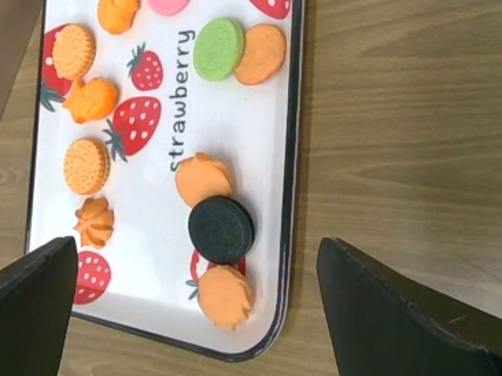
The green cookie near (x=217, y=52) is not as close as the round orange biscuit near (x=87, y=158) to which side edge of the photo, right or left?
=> Left.
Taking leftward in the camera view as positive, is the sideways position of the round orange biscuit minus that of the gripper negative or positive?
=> Positive.
